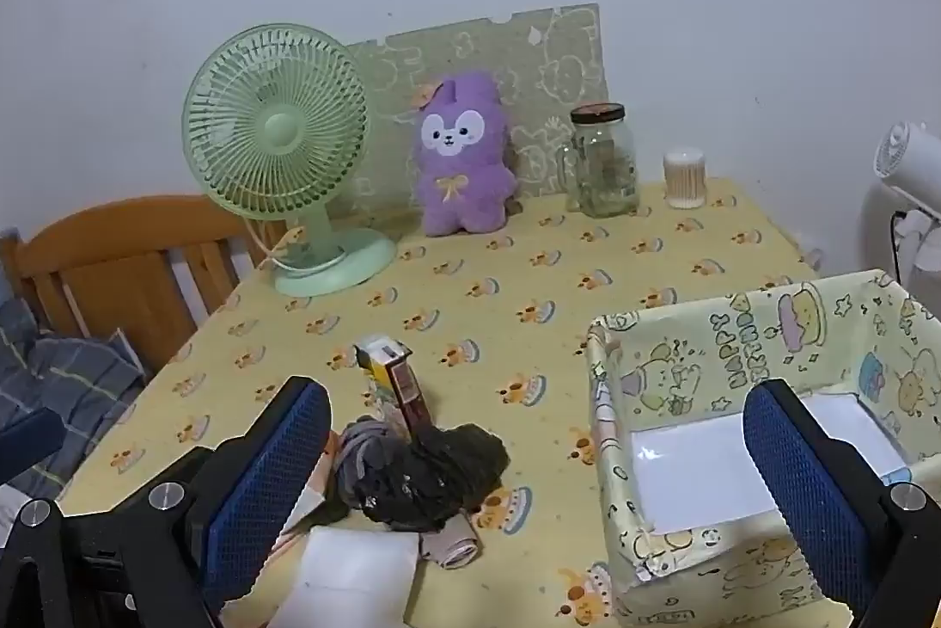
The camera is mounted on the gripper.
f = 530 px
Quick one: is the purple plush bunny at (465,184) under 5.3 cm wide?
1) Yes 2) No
2) No
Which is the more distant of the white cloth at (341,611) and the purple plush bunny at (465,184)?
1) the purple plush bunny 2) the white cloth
1) the purple plush bunny
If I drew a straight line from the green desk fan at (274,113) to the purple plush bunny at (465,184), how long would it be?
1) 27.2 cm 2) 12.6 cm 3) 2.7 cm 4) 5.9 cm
1) 27.2 cm
